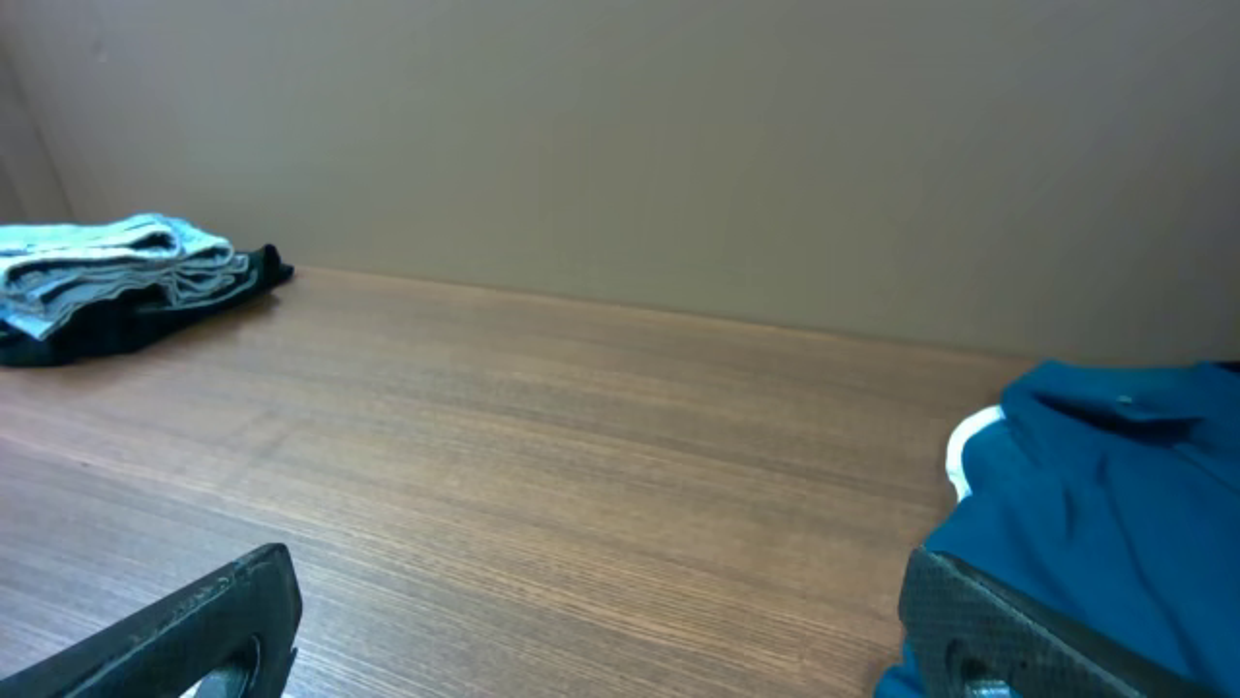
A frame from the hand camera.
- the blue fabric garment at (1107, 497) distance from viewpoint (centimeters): 36.5
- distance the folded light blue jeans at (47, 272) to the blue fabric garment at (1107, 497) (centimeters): 79.1
